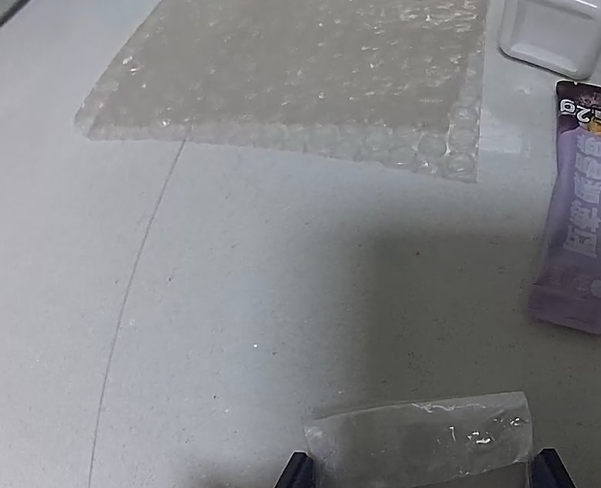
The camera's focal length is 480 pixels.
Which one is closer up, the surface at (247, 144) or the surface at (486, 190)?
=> the surface at (486, 190)
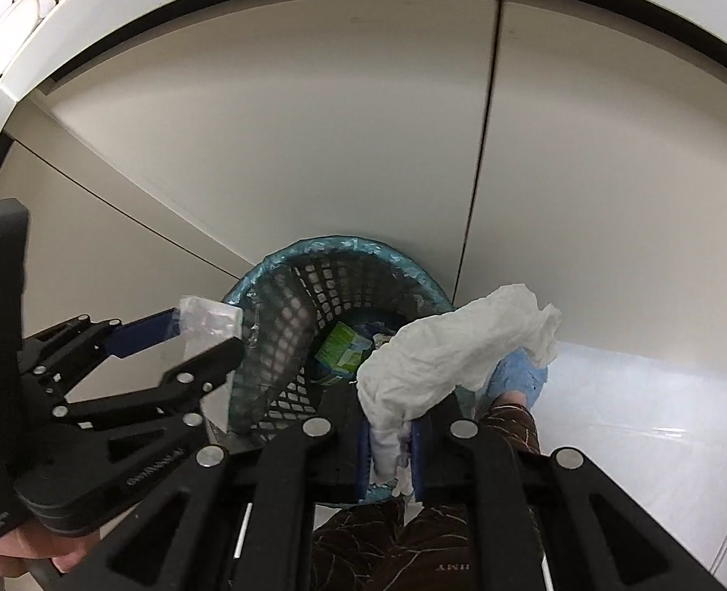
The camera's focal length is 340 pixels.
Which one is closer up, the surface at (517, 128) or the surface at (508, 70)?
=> the surface at (508, 70)
